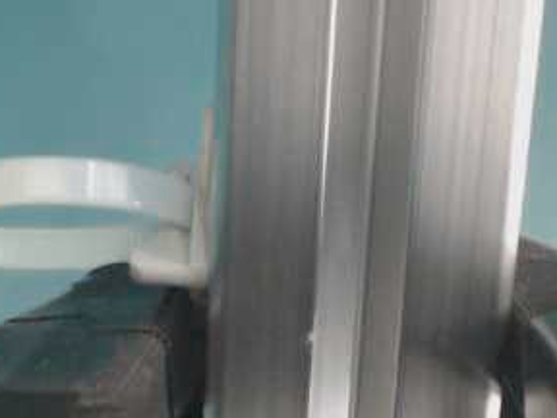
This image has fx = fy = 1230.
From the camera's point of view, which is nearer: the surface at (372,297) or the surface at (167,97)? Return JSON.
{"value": "surface at (372,297)"}
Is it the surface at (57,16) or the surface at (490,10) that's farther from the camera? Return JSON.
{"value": "surface at (57,16)"}
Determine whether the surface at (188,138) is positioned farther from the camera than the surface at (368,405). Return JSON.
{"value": true}
